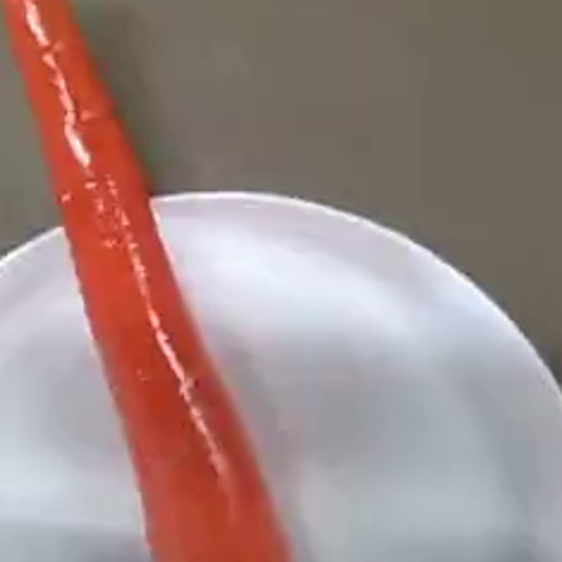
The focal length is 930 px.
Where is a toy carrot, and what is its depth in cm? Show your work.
Position in the image: (214, 534)
Opposite edges: (118, 409), (221, 378)
Apparent span = √((221 − 118)² + (409 − 378)²) = 108 px
Real span ≈ 2.4 cm
Distance from the camera = focal length × real span ÷ apparent span = 930 × 2.4 ÷ 108 = 20.7 cm
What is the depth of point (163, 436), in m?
0.204
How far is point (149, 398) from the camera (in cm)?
20.4
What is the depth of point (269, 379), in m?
0.231
